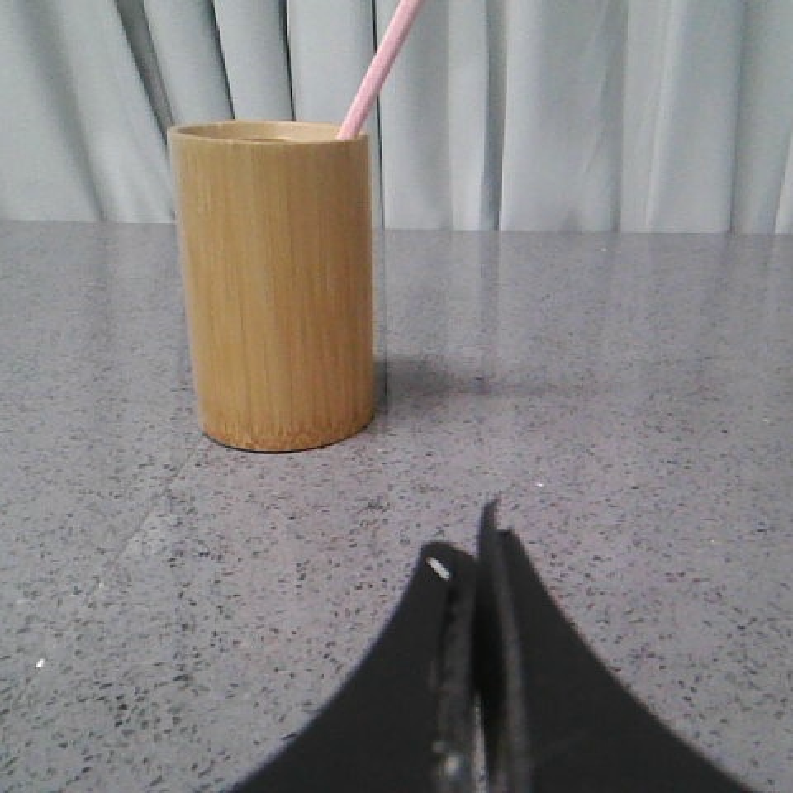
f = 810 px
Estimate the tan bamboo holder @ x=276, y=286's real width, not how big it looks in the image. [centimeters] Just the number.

7.7

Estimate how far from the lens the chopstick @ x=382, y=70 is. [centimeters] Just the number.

32.1

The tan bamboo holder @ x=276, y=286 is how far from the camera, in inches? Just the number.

12.8

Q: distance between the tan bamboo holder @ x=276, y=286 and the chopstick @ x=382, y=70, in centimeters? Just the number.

9.5

